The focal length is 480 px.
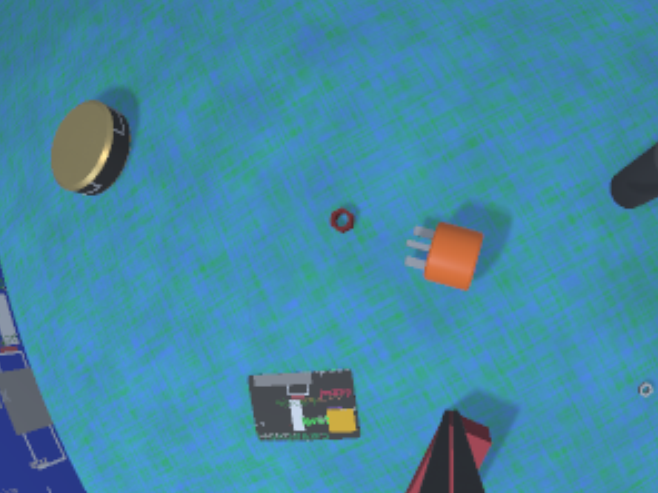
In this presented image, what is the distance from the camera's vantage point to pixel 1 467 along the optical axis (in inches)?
15.87

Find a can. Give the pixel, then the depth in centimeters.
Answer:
[90, 147], 39.2 centimeters

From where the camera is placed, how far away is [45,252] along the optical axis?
1.453 feet

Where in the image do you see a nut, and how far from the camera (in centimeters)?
(334, 220), 34.9 centimeters

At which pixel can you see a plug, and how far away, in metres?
(447, 254), 0.289 metres

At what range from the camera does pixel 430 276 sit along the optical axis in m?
0.300

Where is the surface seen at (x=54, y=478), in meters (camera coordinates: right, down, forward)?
(-0.343, 0.260, 0.461)

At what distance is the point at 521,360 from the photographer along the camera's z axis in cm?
31.0

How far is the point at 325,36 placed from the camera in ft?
1.233

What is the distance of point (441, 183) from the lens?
33.8 cm

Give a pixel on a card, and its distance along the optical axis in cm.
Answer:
(305, 405), 35.1 cm

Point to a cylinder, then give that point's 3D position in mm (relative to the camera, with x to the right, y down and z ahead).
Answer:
(654, 172), at (182, -45, 222)

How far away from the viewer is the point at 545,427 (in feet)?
0.986

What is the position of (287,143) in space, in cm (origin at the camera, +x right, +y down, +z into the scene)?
(-3.4, -8.2, 37.4)

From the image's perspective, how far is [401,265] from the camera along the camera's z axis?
0.340m
